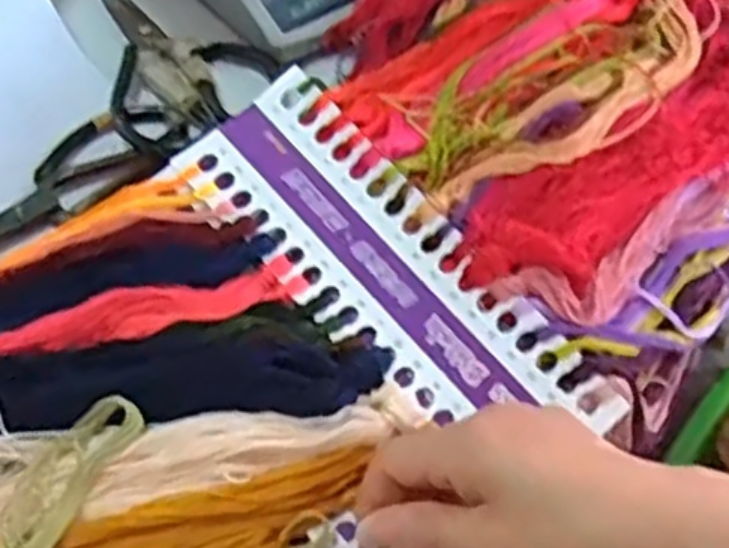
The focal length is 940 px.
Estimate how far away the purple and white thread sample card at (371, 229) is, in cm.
46.8
